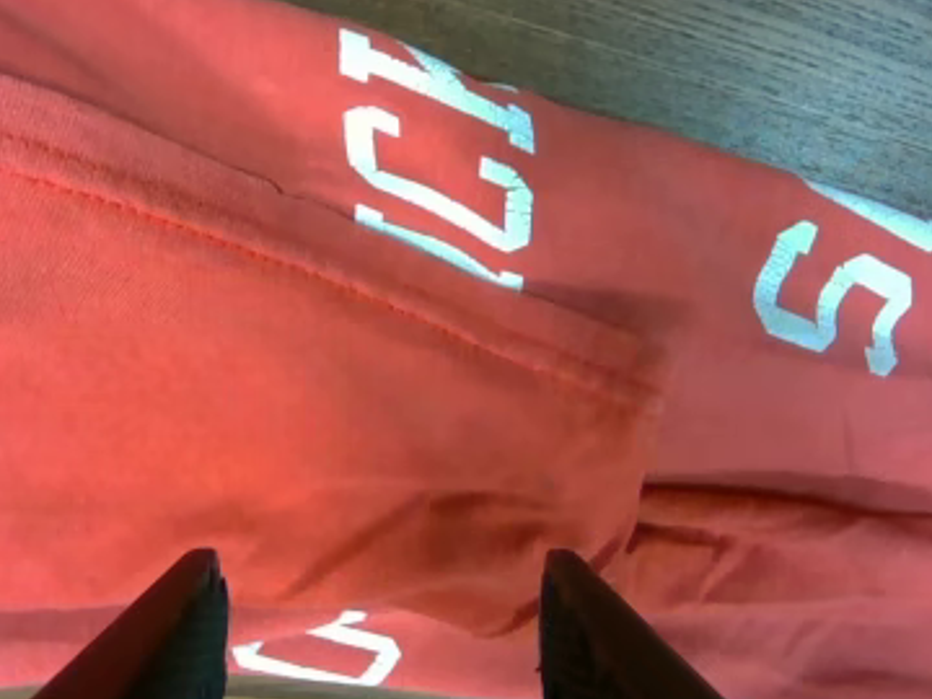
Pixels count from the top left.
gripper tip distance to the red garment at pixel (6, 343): 10 cm
